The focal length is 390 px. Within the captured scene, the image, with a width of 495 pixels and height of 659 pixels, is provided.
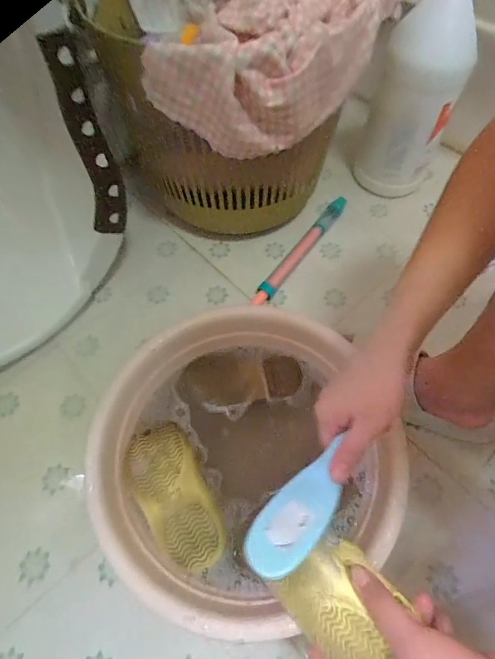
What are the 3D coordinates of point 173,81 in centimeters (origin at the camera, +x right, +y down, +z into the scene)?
(-8.6, -29.0, 45.4)

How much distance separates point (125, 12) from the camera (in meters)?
0.599

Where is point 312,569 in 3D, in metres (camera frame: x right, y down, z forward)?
(0.056, 0.207, 0.335)

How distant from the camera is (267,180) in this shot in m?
0.598

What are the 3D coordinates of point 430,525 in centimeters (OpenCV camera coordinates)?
(24.5, 26.3, 52.0)

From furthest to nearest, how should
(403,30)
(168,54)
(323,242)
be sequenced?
(323,242) → (403,30) → (168,54)

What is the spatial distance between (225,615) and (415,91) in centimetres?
74.2

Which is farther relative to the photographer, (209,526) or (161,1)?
(161,1)

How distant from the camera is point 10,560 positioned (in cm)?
50.7

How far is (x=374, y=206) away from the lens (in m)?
0.783

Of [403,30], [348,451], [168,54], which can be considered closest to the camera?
[348,451]

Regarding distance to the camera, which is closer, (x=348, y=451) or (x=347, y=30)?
(x=348, y=451)

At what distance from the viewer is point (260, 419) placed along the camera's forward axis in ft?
1.675

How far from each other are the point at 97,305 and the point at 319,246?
0.422 m

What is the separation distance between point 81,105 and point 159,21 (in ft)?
0.888

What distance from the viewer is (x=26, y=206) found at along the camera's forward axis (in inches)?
26.29

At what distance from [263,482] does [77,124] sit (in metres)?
0.513

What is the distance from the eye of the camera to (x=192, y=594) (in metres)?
0.389

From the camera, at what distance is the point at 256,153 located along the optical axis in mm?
525

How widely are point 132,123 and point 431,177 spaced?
58.8 centimetres

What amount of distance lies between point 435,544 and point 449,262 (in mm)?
388

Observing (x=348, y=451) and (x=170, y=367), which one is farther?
(x=170, y=367)

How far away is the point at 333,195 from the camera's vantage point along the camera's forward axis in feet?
2.591
